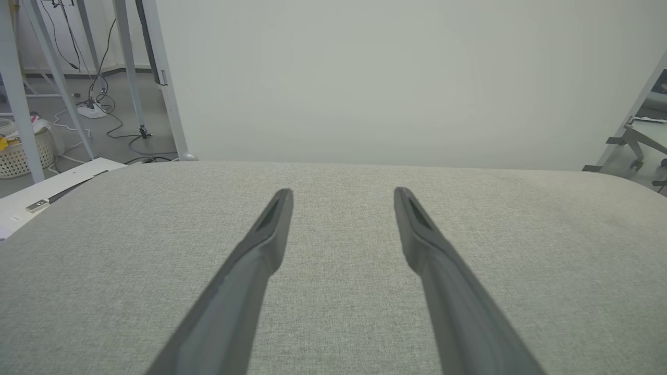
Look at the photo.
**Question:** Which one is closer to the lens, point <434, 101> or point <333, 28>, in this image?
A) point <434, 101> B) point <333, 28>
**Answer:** B

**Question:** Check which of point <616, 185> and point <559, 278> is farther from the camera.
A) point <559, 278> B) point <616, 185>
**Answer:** B

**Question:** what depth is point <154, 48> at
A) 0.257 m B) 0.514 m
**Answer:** B

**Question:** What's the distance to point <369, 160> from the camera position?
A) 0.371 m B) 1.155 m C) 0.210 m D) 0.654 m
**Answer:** D

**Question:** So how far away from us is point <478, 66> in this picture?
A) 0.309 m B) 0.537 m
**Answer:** B

